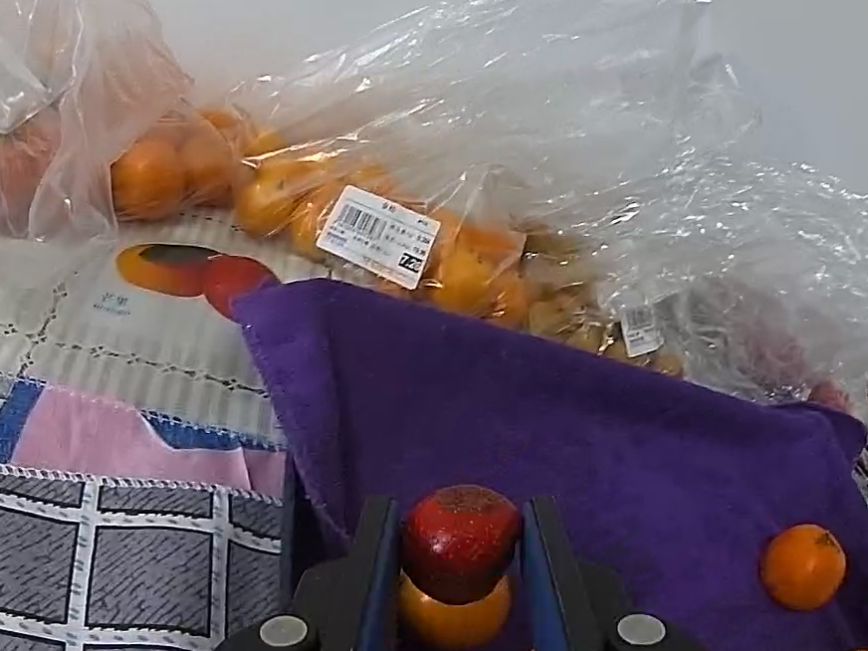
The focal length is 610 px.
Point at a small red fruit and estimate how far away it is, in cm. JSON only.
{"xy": [460, 532], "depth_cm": 10.8}
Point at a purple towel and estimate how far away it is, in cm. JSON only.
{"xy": [670, 483], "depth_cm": 28.5}
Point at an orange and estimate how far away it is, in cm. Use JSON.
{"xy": [803, 559], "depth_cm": 24.0}
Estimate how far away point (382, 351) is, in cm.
23.6
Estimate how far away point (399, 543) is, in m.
0.110
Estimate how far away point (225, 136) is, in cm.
29.9
